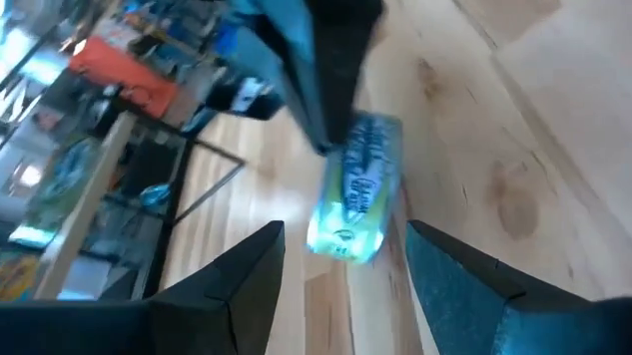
Give me the range from the camera to pixel column 299, row 57. No need to be exact.
About 148 mm.

For this image, determine the depth of the bluish side label at column 359, row 182. No need to be exact.
About 138 mm.

Would you say pixel column 144, row 139 sits under 5000 mm away from the camera? Return a boolean.
True

Camera distance of pixel column 497, row 45? No need to be exact.
About 200 mm.

Looking at this photo, what's the depth of pixel column 115, row 128? No need to be exact.
About 334 mm.

Distance of pixel column 435, row 120 from camera < 100 mm? Return a boolean.
False

From the camera, how far is pixel column 548, row 177? No need to be exact.
About 148 mm.

